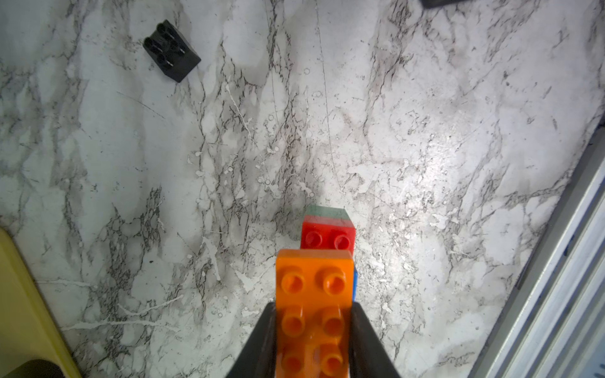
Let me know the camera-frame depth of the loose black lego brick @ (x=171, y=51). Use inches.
roughly 7.1in
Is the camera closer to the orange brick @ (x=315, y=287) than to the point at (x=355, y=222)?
yes
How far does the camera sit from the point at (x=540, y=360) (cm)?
roughly 22.5cm
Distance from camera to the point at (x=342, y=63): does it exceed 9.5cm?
yes
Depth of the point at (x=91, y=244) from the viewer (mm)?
roughly 218mm
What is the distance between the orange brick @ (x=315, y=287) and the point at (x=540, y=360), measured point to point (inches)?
roughly 12.4in
